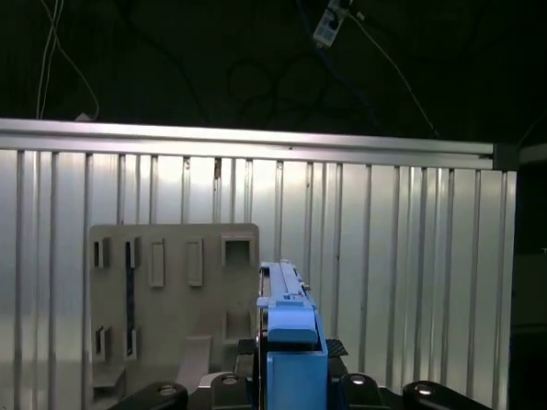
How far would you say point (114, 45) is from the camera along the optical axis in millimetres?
1269

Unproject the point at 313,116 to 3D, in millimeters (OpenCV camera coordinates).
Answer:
(145, -327, 1361)

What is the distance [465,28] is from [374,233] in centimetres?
134.1

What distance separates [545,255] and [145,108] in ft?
5.389

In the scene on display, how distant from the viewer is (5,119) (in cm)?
43.6

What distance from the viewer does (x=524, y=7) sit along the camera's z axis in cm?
148.8

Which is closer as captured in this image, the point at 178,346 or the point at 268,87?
the point at 178,346

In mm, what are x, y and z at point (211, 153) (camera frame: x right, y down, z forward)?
(-79, -65, 468)

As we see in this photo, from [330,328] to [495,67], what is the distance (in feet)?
4.759

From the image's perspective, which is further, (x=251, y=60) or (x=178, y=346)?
(x=251, y=60)

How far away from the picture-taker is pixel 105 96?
1264 mm

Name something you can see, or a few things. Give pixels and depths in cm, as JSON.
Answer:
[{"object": "disk", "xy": [289, 335], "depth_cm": 12.1}]

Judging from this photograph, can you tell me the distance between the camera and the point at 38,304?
1.437ft

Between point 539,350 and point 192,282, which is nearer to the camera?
point 192,282

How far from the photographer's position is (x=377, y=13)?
1.391 m

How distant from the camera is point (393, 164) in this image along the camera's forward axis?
49.8cm

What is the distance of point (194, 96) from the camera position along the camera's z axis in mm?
1305

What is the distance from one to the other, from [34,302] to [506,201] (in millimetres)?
644
